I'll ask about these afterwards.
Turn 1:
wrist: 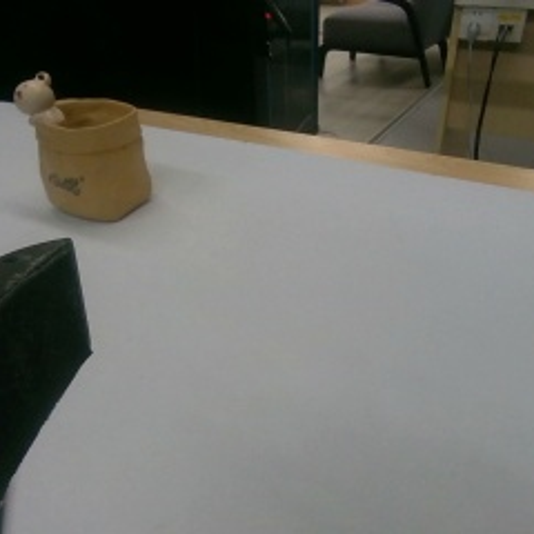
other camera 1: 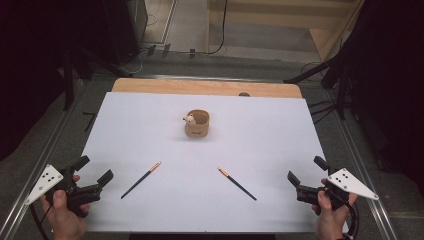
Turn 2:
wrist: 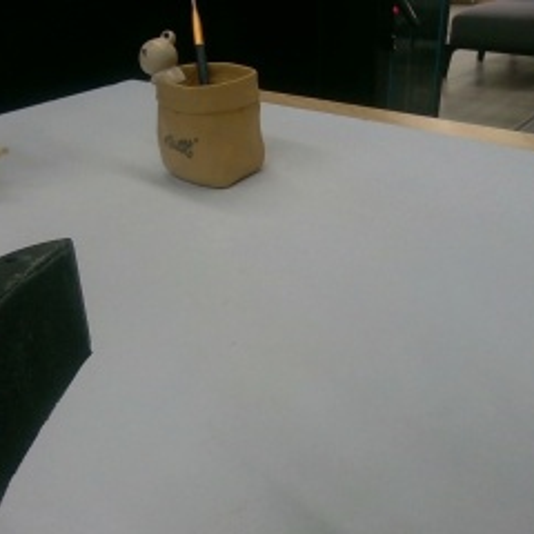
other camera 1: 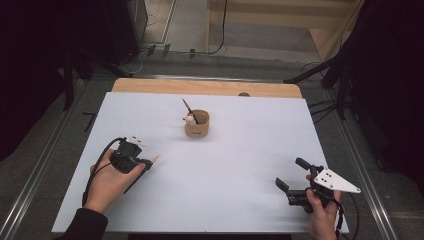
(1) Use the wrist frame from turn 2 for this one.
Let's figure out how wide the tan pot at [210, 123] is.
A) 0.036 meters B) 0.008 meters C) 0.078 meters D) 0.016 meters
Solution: C
